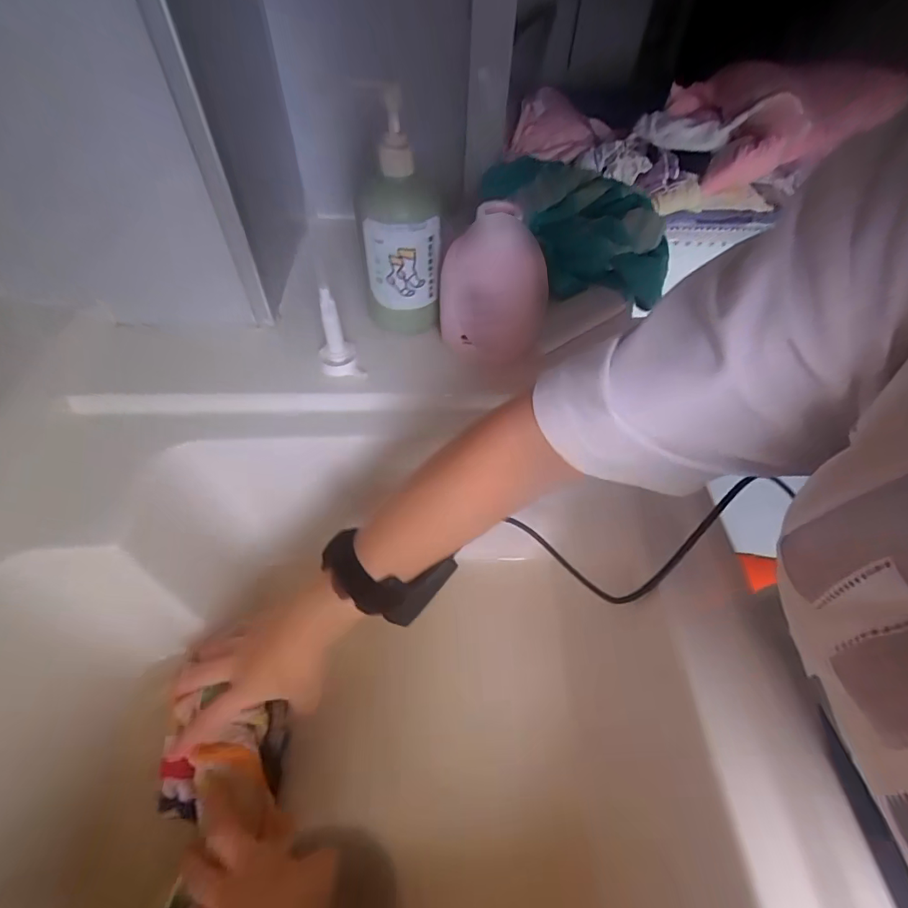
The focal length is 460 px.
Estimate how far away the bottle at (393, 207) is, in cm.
38.6
